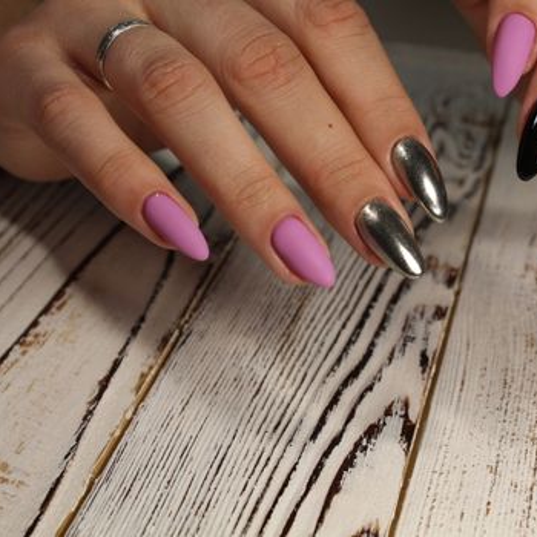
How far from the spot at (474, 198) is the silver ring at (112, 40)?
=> 10.7 centimeters
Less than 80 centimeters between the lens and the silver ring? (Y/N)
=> Y
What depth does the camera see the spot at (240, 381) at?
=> 33.9 centimeters
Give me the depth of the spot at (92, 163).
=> 34.5 centimeters
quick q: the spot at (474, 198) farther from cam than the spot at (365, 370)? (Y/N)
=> Y
